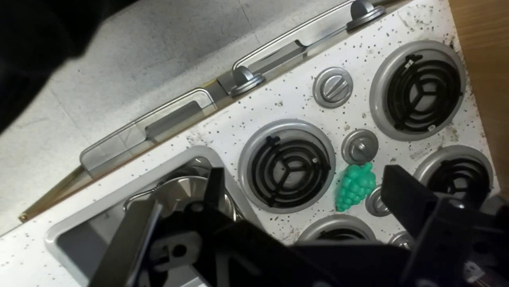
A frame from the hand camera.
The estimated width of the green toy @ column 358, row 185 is 52mm.
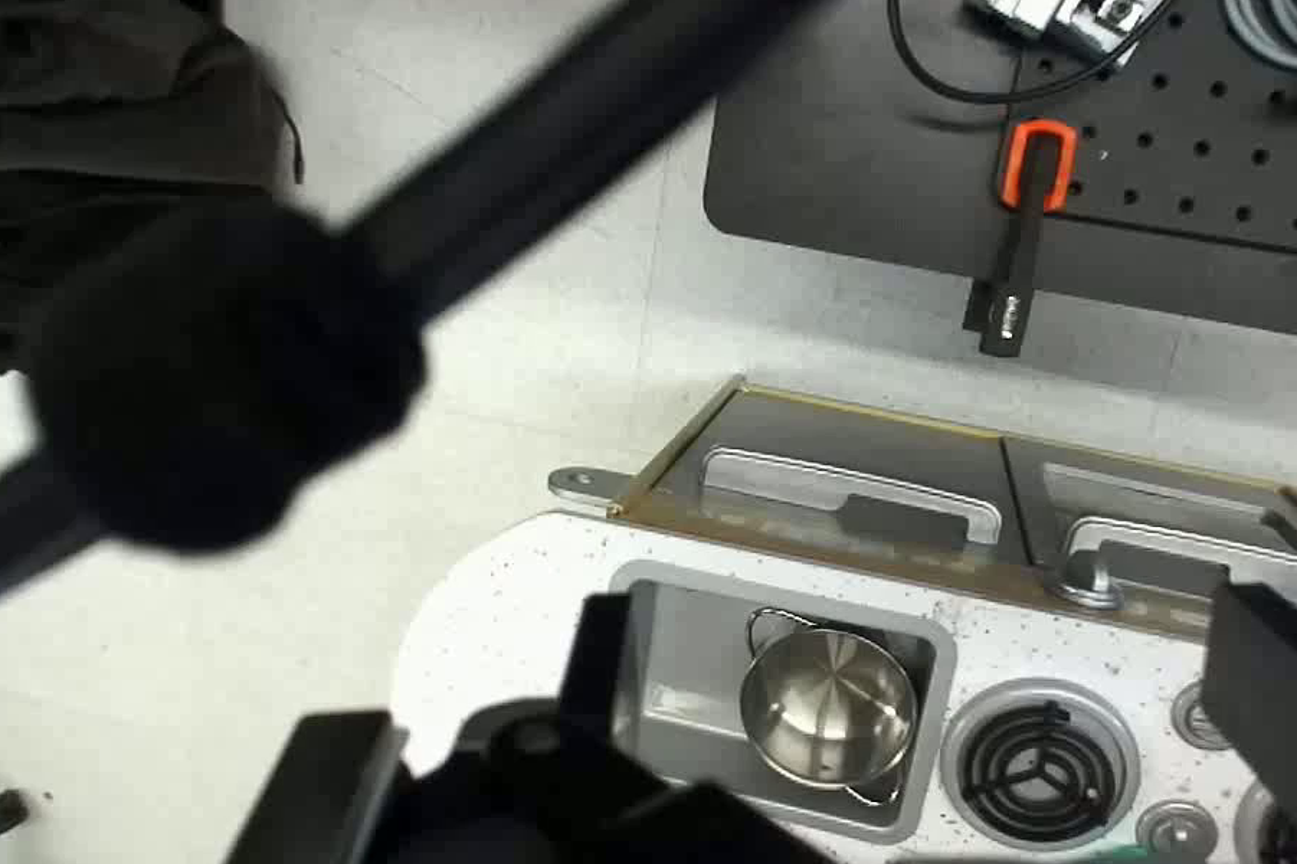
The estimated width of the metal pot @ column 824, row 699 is 135mm.
